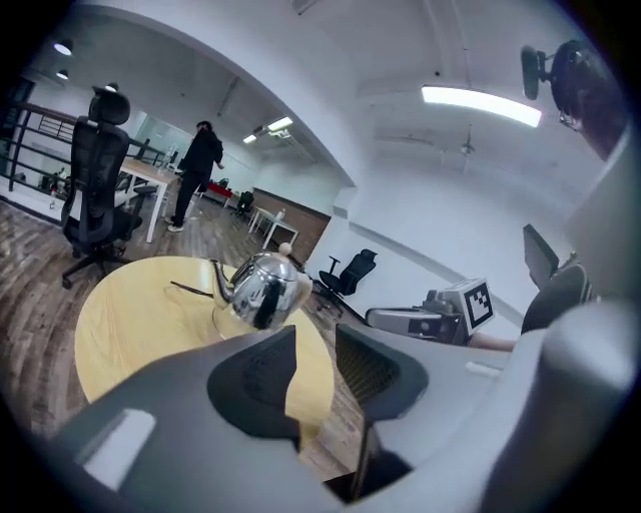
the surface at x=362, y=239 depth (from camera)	2.79 m
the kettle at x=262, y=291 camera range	0.24 m
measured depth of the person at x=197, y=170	1.56 m
